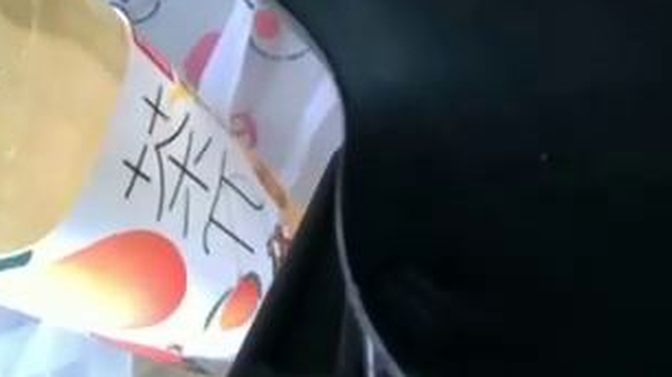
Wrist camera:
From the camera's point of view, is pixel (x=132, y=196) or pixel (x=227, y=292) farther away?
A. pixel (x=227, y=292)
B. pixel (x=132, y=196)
A
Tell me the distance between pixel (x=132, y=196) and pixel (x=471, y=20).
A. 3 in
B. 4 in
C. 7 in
B
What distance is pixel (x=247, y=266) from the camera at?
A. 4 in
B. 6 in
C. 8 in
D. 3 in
C
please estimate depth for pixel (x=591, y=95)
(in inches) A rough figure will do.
2 in.
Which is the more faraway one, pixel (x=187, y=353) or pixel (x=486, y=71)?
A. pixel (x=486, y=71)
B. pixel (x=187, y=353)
B
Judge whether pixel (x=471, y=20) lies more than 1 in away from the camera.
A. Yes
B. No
A
